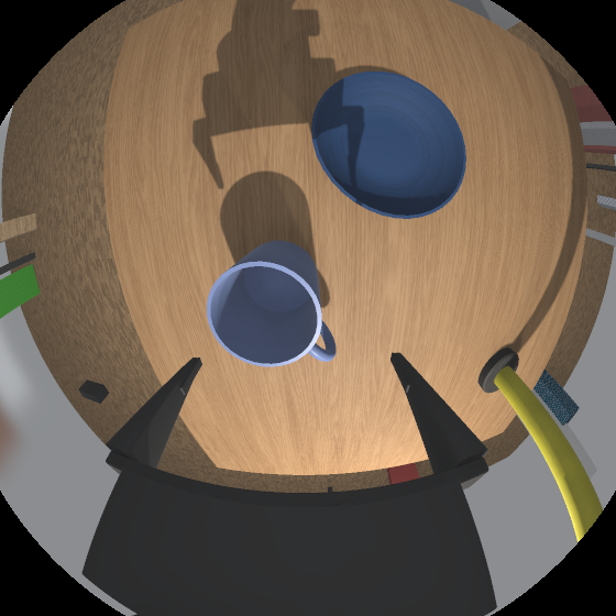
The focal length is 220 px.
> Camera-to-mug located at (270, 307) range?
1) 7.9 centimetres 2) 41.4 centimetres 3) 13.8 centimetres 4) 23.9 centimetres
4)
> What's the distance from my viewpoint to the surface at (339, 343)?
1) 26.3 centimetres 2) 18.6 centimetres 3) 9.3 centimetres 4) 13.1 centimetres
1)
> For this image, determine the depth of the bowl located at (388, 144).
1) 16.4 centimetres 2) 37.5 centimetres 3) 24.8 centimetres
1)
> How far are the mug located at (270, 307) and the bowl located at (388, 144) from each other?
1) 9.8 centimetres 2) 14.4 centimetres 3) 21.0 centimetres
3)
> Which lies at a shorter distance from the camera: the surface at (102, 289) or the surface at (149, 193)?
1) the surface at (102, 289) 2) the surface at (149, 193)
2)
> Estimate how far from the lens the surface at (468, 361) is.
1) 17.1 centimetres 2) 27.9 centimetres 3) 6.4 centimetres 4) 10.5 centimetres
2)
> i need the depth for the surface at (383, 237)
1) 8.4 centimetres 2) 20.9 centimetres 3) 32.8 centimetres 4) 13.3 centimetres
2)
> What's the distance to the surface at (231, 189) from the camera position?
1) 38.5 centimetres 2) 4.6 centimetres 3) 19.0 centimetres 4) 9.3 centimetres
3)
